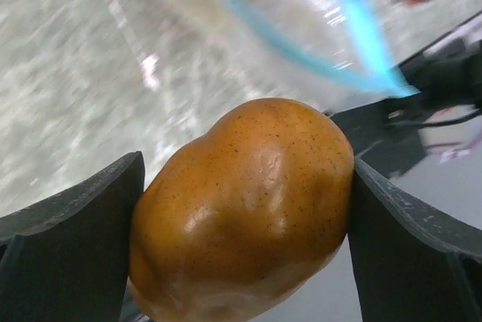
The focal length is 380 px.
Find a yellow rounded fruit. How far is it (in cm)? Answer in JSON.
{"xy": [240, 217], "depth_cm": 10.5}
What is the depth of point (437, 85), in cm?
47.9
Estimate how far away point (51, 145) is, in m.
0.311
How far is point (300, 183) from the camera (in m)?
0.111
